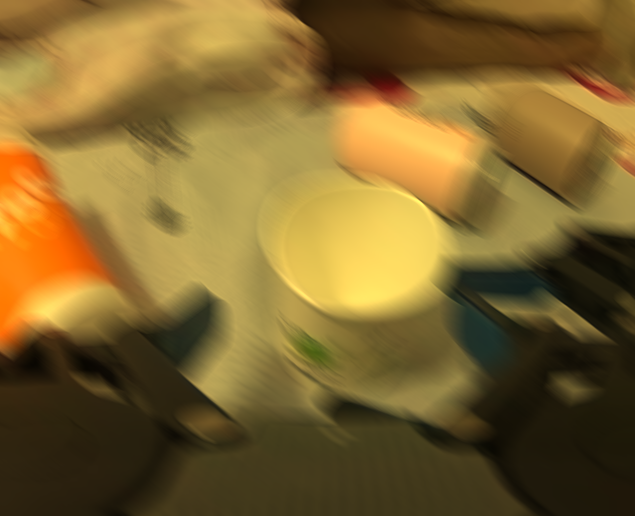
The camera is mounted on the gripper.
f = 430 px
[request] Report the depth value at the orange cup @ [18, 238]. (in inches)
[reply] 6.1 in
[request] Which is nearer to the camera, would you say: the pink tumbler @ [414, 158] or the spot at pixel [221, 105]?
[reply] the pink tumbler @ [414, 158]
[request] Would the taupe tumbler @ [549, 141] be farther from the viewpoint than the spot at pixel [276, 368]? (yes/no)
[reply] yes
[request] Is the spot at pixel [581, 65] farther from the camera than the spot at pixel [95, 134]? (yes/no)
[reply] yes
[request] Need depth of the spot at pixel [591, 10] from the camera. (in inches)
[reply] 21.4 in
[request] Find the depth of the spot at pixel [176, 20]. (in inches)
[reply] 11.6 in
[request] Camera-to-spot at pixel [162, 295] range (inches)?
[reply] 8.8 in
